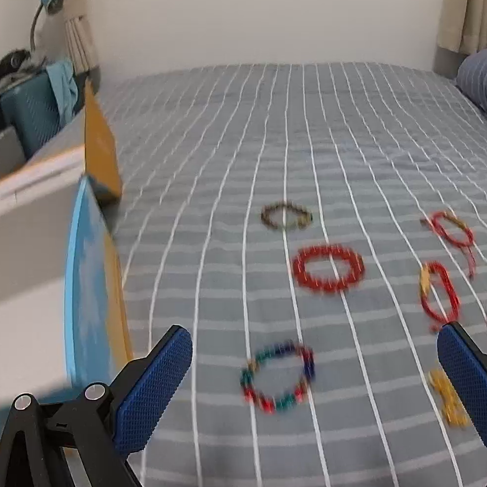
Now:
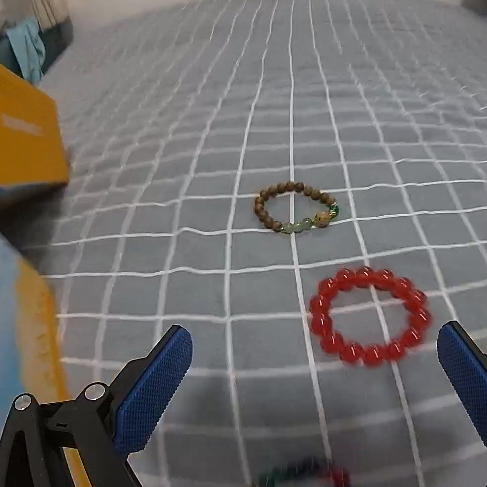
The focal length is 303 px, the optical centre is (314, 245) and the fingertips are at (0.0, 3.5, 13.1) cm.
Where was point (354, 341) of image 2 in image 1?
[318, 279]
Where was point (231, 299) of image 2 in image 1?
[246, 261]
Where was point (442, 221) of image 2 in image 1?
[380, 224]
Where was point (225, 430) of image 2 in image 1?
[238, 323]
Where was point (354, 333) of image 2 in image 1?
[318, 275]
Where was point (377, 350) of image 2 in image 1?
[331, 284]
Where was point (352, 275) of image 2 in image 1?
[319, 248]
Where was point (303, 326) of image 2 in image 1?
[288, 272]
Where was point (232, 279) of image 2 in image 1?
[246, 251]
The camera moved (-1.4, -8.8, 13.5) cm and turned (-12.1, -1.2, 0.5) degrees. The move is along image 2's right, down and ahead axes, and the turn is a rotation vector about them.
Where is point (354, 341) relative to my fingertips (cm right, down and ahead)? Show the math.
Match in image 1: (318, 279)
Lens distortion: small
With the camera's turn undone = (318, 279) rotated by (12.1, 1.2, -0.5) degrees = (324, 215)
Shift in y = 215 − 341 = -126 px
Pixels from centre = 215 − 245 = -30 px
Depth = (focal length × move down − pixels from centre × move ahead) ÷ shift = (303 × (-8.8) − (-30) × 13.5) ÷ (-126) = (-2666.4 − (-405)) ÷ (-126) = -2261.4 ÷ (-126) = 17.9 cm
Right of the camera ≈ 2.5 cm
Down from the camera ≈ 5.9 cm
Offset = (right, down, depth) − fingertips = (2.5, 5.9, 17.9) − (0.0, 3.5, 13.1) = (2.5, 2.4, 4.8) cm
Between the fingers? no
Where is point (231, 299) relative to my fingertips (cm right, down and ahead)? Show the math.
Match in image 1: (246, 261)
Lens distortion: small
With the camera's turn undone = (246, 261) rotated by (12.1, 1.2, -0.5) degrees = (252, 197)
Shift in y = 197 − 299 = -102 px
Pixels from centre = 197 − 245 = -48 px
Depth = (focal length × move down − pixels from centre × move ahead) ÷ shift = (303 × (-8.8) − (-48) × 13.5) ÷ (-102) = (-2666.4 − (-648)) ÷ (-102) = -2018.4 ÷ (-102) = 19.8 cm
Right of the camera ≈ -5.6 cm
Down from the camera ≈ 3.7 cm
Offset = (right, down, depth) − fingertips = (-5.6, 3.7, 19.8) − (0.0, 3.5, 13.1) = (-5.6, 0.2, 6.7) cm
Between the fingers? no
